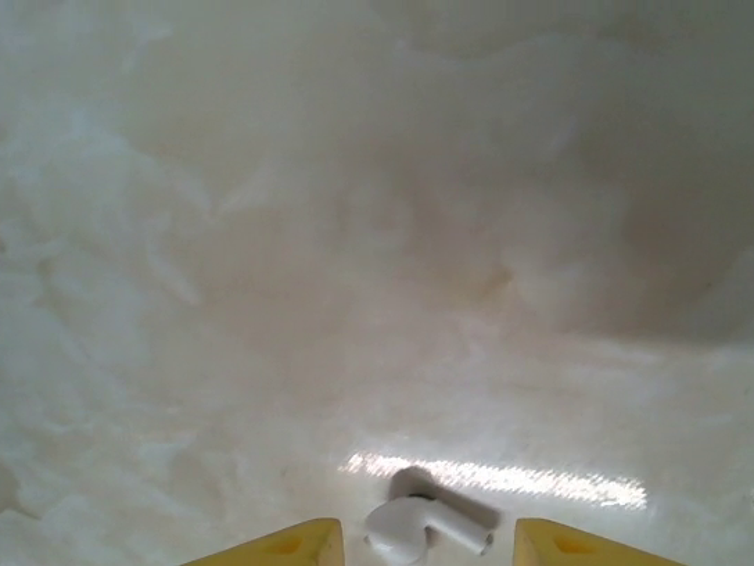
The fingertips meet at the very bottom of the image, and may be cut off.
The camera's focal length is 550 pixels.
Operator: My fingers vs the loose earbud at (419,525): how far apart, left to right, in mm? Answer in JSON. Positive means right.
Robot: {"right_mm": -2}
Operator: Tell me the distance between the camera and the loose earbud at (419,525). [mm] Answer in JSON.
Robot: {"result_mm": 144}
